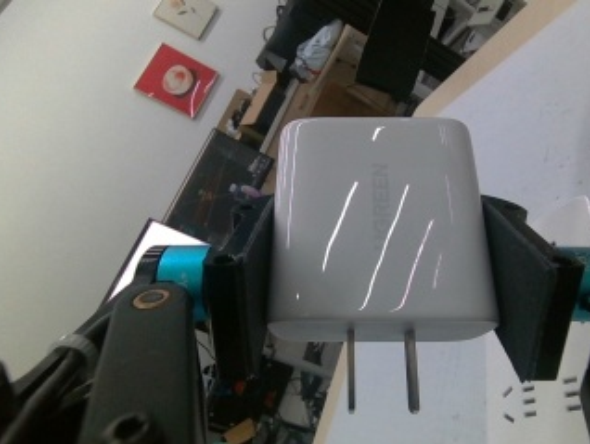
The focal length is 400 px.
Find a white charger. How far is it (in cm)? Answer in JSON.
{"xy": [381, 275], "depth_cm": 7.2}
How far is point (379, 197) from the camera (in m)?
0.078
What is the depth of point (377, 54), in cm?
15.5
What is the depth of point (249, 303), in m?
0.063
